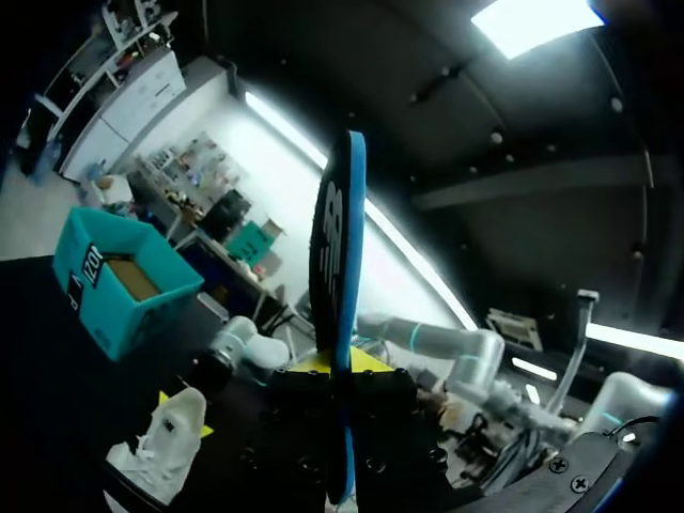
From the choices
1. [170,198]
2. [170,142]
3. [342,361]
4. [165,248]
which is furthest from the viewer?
[170,142]

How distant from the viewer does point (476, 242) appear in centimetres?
323.9

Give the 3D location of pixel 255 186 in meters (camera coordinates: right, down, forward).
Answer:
(-1.252, -1.091, 2.949)

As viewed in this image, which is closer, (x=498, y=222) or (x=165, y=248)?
(x=165, y=248)

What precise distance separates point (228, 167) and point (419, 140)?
268.3 cm

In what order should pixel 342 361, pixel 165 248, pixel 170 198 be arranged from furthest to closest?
pixel 170 198 > pixel 165 248 > pixel 342 361

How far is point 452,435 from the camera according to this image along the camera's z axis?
142.64 inches

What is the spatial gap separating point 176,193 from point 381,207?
2.883 m

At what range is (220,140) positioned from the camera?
2.737 metres

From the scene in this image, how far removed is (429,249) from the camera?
12.049ft

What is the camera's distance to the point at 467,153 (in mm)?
2086

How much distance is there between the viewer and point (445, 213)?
3280 millimetres

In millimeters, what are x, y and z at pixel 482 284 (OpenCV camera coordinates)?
(2798, 450, 3910)

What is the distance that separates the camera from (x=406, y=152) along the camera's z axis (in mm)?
2806

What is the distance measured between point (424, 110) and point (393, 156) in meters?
1.066

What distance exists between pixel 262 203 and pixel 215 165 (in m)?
0.989

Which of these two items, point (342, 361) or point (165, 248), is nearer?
point (342, 361)

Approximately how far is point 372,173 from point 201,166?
2621mm

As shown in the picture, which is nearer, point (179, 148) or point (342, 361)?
point (342, 361)

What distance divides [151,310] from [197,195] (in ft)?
10.078

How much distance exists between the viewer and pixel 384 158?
321.8 cm

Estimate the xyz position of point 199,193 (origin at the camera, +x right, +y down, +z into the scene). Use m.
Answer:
(-2.052, -0.977, 2.646)

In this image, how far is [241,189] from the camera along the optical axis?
9.417ft
